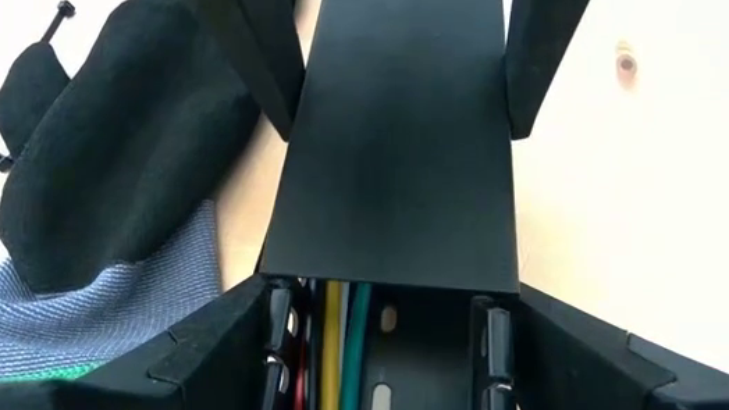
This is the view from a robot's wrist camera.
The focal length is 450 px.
camera to the point at (482, 210) distance pls 93 mm.
camera to the point at (124, 213) distance pls 141 mm.
camera to the point at (359, 281) distance pls 88 mm.
camera to the point at (406, 278) distance pls 88 mm.
camera to the point at (565, 353) distance pls 76 mm.
